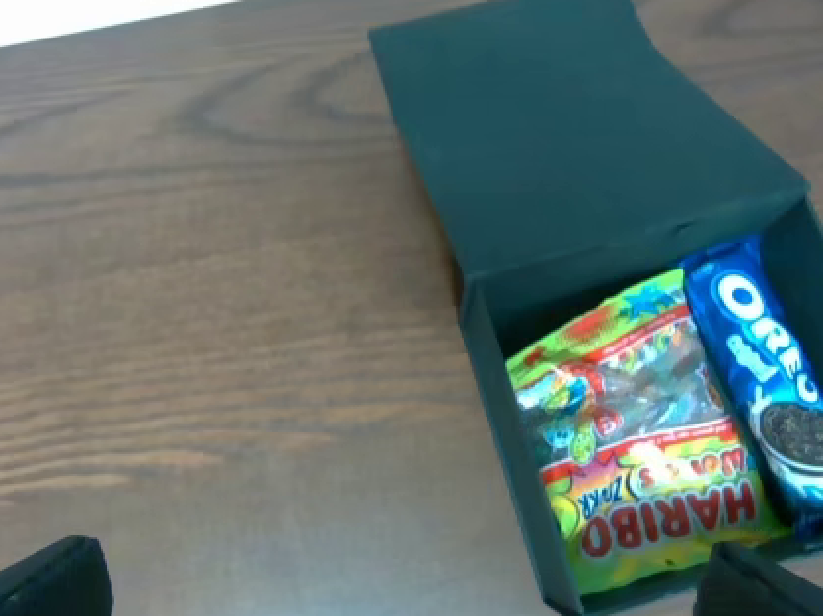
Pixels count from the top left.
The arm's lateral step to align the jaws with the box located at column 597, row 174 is 4.7 in to the right.
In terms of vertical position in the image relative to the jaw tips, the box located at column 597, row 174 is further up.
